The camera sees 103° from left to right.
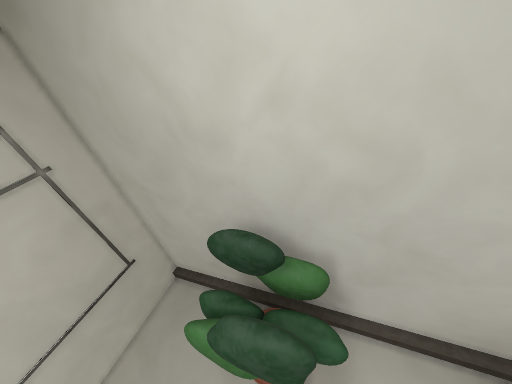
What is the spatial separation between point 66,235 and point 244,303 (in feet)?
3.939

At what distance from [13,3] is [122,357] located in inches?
89.84

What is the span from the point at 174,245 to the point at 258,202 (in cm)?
115.1

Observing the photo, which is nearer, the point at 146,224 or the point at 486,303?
the point at 486,303

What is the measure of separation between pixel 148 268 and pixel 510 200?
2.255 meters

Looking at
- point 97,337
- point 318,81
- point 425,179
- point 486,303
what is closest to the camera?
point 318,81

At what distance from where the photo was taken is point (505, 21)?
45.5 centimetres

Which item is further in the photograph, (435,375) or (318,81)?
(435,375)

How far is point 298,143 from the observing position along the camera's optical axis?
81.3 centimetres

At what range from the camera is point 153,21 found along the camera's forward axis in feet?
2.388

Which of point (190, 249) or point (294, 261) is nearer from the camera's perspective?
point (294, 261)

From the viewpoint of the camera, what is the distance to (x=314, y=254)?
120.8 centimetres

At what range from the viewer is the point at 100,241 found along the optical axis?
1478 millimetres

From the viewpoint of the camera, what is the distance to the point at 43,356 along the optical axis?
1.227 metres

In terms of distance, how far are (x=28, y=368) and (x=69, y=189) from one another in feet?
3.410

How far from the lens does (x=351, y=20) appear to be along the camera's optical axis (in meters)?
0.543

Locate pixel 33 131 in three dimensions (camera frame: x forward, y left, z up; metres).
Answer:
(1.133, 1.228, 0.334)

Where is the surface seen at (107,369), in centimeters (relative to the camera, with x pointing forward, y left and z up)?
(158.0, 114.2, -136.5)

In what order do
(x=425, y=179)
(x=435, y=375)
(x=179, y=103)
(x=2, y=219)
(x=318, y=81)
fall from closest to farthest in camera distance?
(x=318, y=81) < (x=425, y=179) < (x=179, y=103) < (x=2, y=219) < (x=435, y=375)

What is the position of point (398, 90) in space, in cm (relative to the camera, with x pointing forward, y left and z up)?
(59.8, -41.5, 29.5)

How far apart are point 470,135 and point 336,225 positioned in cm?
57.2

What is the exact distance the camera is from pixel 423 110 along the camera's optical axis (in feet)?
1.986

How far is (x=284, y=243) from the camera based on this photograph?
1248 millimetres
